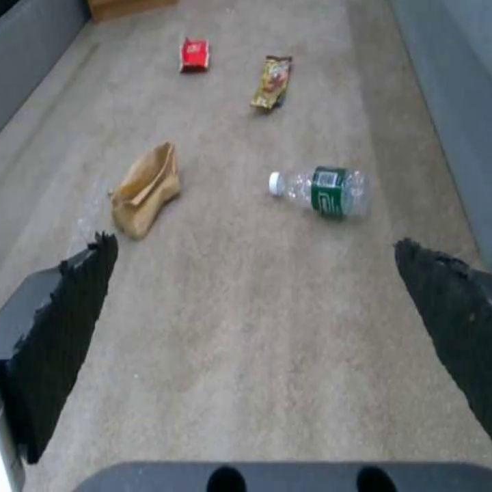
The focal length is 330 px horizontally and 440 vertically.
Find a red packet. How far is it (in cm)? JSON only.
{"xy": [195, 50], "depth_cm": 104.5}
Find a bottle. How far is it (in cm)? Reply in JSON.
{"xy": [336, 192], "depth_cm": 54.6}
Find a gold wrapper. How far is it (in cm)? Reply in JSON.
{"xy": [270, 94], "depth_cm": 84.2}
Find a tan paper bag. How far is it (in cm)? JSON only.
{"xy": [152, 183], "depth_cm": 67.8}
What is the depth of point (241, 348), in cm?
49.6
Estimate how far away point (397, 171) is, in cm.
62.8
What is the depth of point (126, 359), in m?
0.52
